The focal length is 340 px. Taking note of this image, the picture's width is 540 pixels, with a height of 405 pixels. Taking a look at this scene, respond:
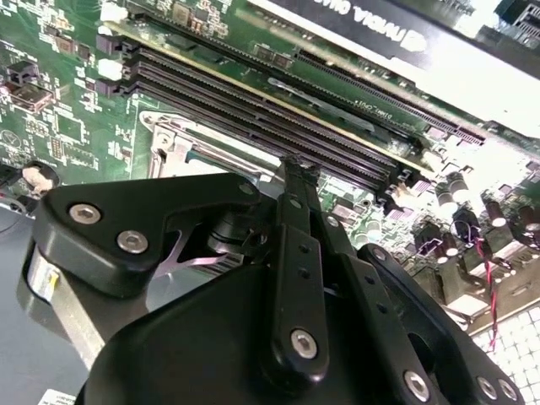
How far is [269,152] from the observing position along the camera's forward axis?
0.572ft

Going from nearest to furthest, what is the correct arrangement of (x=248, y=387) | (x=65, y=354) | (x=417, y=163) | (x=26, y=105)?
(x=248, y=387)
(x=417, y=163)
(x=26, y=105)
(x=65, y=354)

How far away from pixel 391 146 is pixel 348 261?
0.060 meters

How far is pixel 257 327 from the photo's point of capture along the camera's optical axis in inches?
2.74

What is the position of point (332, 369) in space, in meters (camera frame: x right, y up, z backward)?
(0.013, -0.035, -0.068)

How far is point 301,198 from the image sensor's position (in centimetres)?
12.8

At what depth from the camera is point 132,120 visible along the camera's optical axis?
0.180 meters

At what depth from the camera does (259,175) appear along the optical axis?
18.1 cm

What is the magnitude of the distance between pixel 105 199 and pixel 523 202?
0.617 feet

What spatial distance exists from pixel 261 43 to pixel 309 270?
0.103 meters

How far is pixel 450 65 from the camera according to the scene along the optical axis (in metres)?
0.070

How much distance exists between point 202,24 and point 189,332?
12.7 centimetres

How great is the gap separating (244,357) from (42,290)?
0.049 meters

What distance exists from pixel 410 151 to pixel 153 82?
123 mm

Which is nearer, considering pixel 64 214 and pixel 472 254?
pixel 64 214

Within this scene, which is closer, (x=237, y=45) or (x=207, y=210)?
(x=207, y=210)

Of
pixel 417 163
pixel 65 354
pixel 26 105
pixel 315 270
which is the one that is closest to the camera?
pixel 315 270

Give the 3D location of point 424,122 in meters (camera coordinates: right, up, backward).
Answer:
(0.070, 0.035, -0.149)

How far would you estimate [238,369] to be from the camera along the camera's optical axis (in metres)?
0.060

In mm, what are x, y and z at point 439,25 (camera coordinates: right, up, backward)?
(34, 35, -66)

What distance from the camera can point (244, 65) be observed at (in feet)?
0.458

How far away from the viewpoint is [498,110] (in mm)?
73

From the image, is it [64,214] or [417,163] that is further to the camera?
[417,163]
